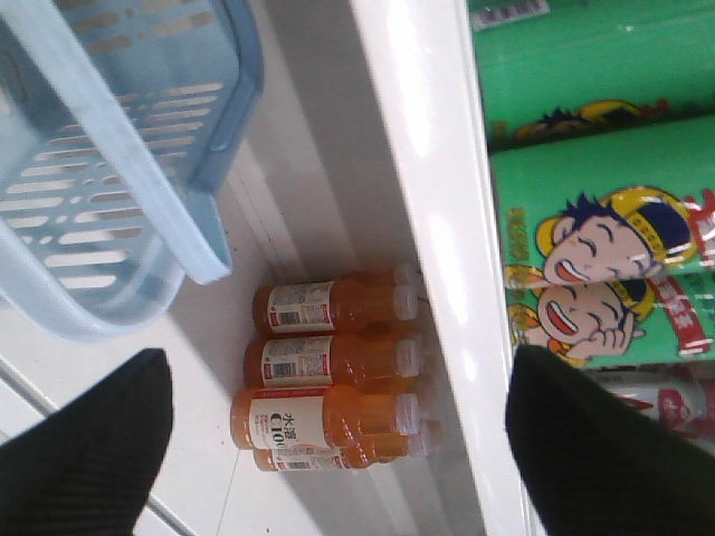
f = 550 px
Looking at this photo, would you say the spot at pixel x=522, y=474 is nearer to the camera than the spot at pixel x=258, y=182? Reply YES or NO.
YES
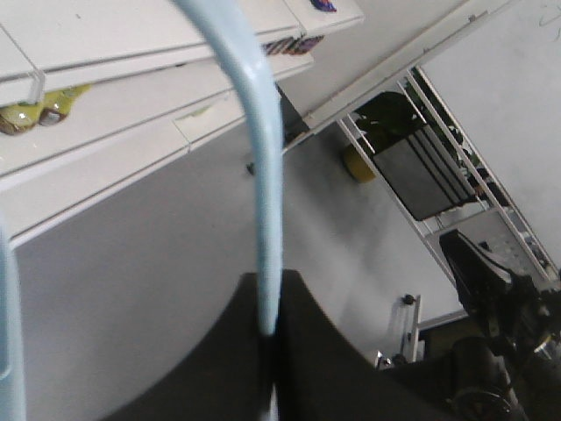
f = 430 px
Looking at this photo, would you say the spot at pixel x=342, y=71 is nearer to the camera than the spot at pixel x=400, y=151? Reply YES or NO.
NO
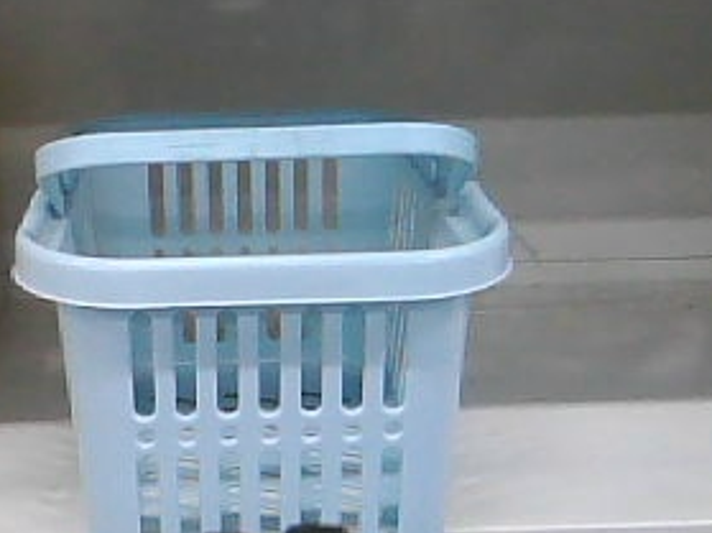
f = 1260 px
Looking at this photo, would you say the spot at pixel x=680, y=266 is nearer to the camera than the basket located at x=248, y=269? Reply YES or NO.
NO
